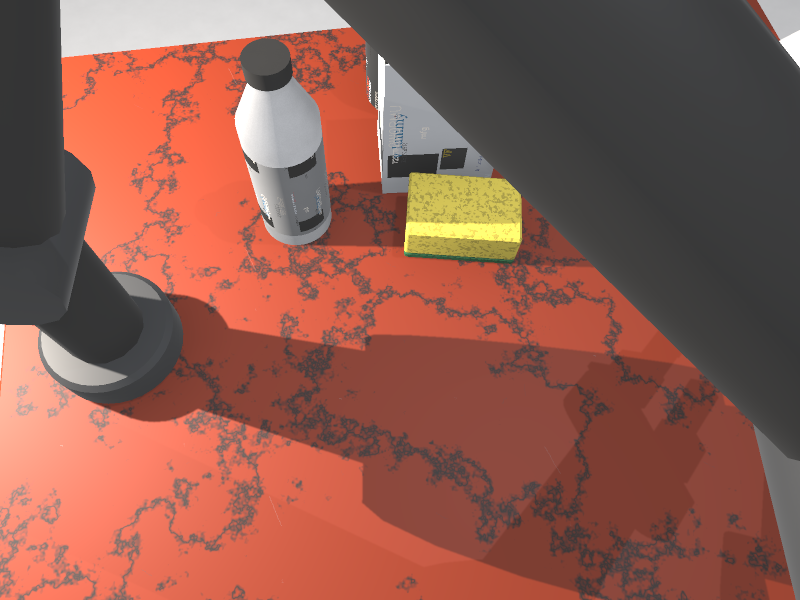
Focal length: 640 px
Q: Who's farther from the camera here, the sponge at (462, 218) or the bottle at (283, 145)? Answer in a sentence.
A: The farther one is the sponge.
Q: Please tell me the depth of the surface at (754, 564) as seen from the camera. Use m. Answer in a sentence.
A: Its depth is about 0.437 meters.
Q: does the surface at (304, 103) sit further than 0.6 meters away from the lens
A: no
